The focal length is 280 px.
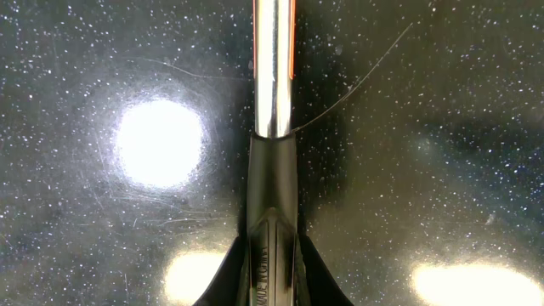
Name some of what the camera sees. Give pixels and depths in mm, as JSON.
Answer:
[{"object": "hammer", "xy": [274, 127], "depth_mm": 79}]

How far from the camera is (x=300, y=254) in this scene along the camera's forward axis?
8.2cm

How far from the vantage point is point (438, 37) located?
7.7 centimetres

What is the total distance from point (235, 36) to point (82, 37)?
0.141 feet

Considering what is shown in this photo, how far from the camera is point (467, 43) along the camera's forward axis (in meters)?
0.077

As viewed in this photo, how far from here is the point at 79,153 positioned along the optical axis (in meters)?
0.089

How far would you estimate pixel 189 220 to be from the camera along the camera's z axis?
0.097 metres

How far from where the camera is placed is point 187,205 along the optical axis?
95 mm

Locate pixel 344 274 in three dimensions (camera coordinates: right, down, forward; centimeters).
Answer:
(2.8, 4.5, 10.5)

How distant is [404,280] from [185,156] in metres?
0.093

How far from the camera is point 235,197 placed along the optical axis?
9.4cm

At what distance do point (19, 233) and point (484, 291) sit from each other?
0.175 meters

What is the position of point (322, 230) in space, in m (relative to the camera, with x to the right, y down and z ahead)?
(0.018, 0.026, 0.098)

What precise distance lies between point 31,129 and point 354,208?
4.22 inches

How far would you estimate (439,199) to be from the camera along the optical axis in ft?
0.308

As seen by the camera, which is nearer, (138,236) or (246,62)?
(246,62)

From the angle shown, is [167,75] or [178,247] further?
[178,247]
